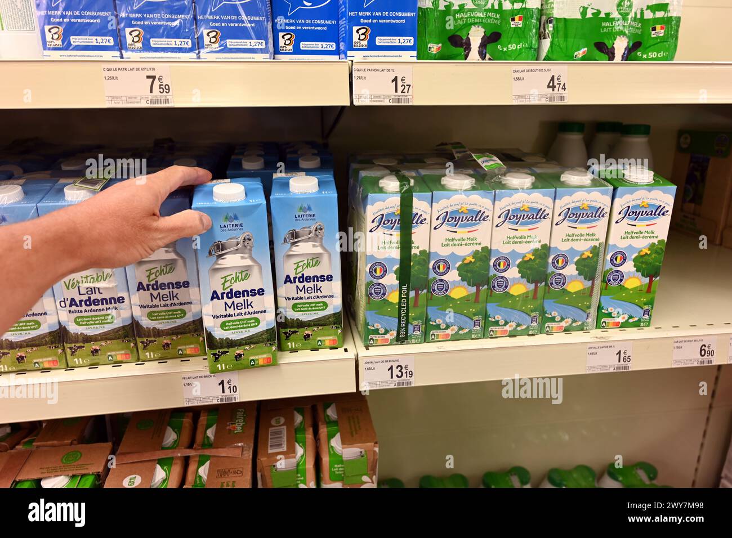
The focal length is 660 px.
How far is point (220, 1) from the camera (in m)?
0.698
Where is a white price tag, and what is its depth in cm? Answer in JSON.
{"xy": [138, 85], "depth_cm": 66.7}
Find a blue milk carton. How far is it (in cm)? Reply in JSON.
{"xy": [236, 275], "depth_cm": 72.8}
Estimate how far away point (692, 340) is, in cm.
83.7
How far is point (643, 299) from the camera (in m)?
0.835
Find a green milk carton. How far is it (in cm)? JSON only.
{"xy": [391, 258], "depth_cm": 76.5}
